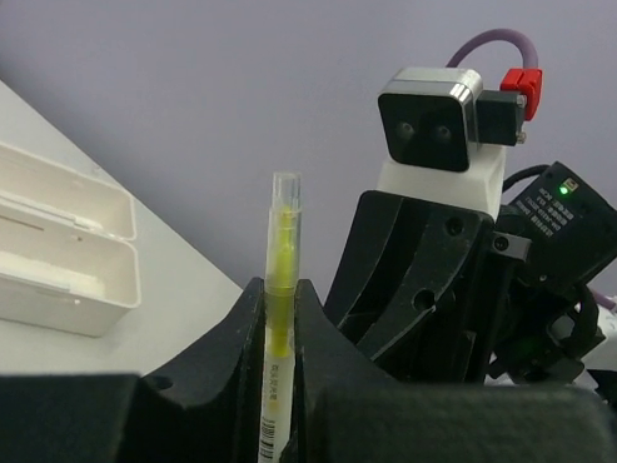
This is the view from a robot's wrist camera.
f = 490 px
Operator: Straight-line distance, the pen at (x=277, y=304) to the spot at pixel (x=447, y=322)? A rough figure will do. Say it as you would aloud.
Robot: Nine centimetres.
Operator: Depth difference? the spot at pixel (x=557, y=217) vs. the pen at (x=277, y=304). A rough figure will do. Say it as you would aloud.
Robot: Thirteen centimetres.
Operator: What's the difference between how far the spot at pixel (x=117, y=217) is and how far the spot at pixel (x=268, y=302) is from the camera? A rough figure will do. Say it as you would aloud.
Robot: Forty-seven centimetres.
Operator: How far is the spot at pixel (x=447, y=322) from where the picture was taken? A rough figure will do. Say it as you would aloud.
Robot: Twenty centimetres.
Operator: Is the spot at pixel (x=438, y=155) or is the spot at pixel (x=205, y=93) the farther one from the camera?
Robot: The spot at pixel (x=205, y=93).
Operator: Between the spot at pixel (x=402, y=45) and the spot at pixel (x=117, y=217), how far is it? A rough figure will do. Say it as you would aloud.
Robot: Forty-two centimetres.
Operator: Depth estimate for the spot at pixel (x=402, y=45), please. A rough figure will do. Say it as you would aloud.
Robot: Sixty-three centimetres.
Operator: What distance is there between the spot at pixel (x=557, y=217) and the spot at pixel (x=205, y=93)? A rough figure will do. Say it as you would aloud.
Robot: Fifty-six centimetres.
